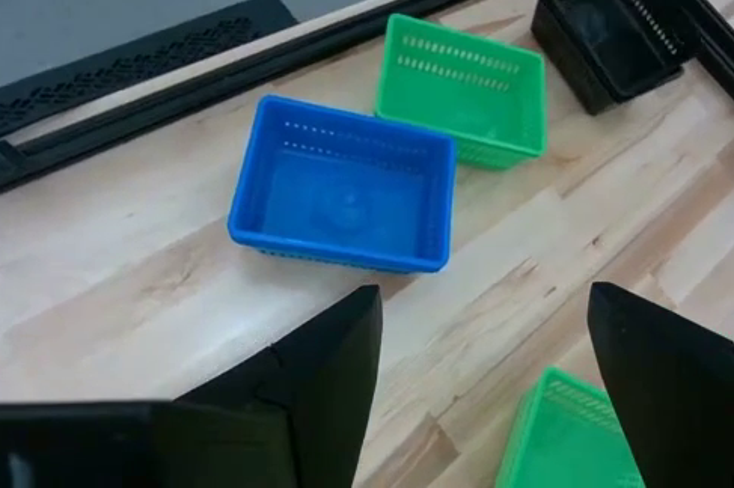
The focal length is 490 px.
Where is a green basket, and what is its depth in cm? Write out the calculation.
Pixel: (460, 83)
Edges: (381, 74), (544, 119)
Size in the image = √((544 - 381)² + (119 - 74)²) = 169 px
Physical size ≈ 16.8 cm
Depth = focal length × physical size / size in the image = 490 × 16.8 / 169 = 48.7 cm
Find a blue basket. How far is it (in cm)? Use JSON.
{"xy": [342, 193], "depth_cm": 42.0}
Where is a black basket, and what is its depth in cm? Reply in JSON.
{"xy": [614, 30], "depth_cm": 57.9}
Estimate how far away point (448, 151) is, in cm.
39.6
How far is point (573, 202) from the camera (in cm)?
50.8
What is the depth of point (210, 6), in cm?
149.2
